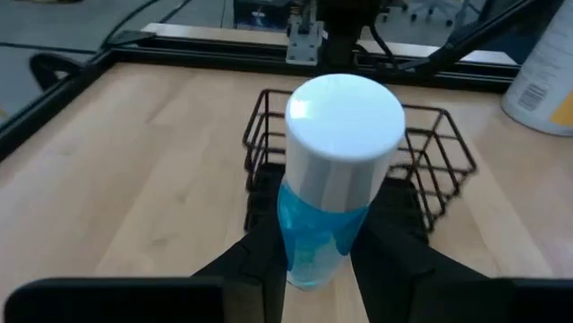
Question: Report the depth value at the white cap located at x=333, y=170. Report lengths in centimetres.
Answer: About 5.4 cm

Question: Report the depth value at the point at x=27, y=39. Report lengths in centimetres.
Answer: About 252.1 cm

Question: Report the depth value at the point at x=22, y=40. Report lengths in centimetres.
Answer: About 248.8 cm

Question: Report the depth value at the point at x=551, y=109. Report lengths in centimetres.
Answer: About 36.8 cm

Question: Report the depth value at the point at x=157, y=254. Report lengths in centimetres.
Answer: About 23.7 cm

Question: Report the depth value at the point at x=240, y=103. Report lengths in centimetres.
Answer: About 40.2 cm

